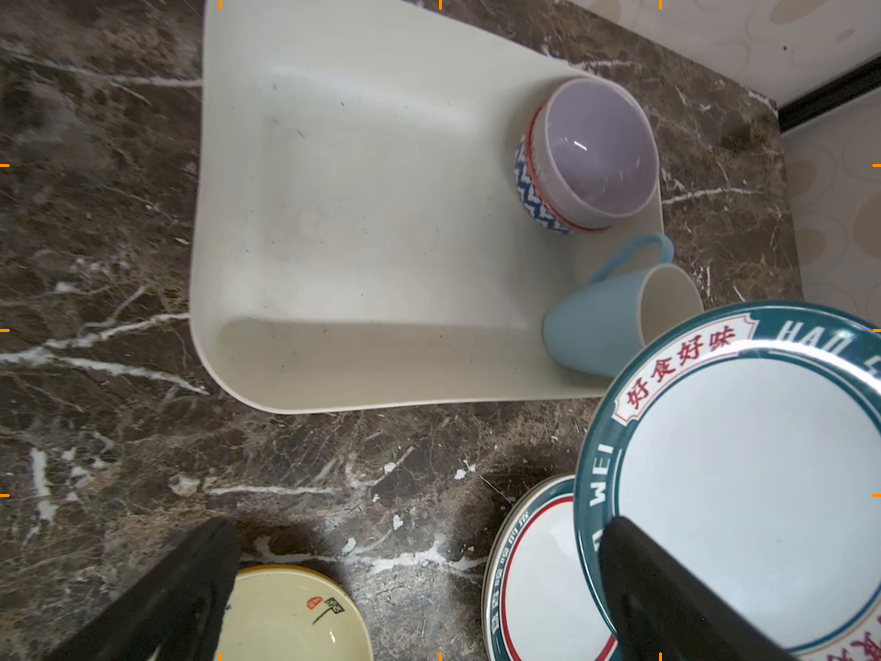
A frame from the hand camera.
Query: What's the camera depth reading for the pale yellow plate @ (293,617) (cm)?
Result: about 23.9cm
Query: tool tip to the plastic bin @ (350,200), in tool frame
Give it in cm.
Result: 4.9cm to the left; 4.2cm up; 24.9cm forward
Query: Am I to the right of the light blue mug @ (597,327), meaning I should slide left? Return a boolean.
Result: false
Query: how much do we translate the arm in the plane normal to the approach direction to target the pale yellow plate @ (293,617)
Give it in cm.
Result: 7.7cm to the left; 17.4cm down
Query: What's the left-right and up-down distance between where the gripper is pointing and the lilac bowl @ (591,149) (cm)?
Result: 16.6cm to the right; 7.5cm up
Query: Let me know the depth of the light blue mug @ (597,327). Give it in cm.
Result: about 29.1cm
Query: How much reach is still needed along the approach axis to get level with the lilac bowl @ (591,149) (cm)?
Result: about 31.2cm
